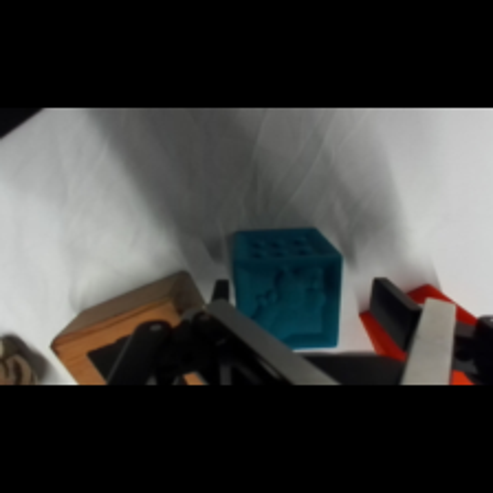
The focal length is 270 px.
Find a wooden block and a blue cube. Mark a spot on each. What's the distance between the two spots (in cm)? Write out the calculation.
Wooden block: at (166, 300), depth ≈ 15.2 cm
Blue cube: at (287, 280), depth ≈ 13.4 cm
Difference in the image plane ≈ 6.8 cm
Depth difference = 15.2 - 13.4 = 1.8 cm
Total distance = √(difference in the image plane² + depth difference²) = √(6.8² + 1.8²) = 7.0 cm
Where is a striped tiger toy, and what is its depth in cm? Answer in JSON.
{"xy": [14, 368], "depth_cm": 18.5}
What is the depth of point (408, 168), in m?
0.163
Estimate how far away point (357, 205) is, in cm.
17.0
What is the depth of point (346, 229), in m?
0.175
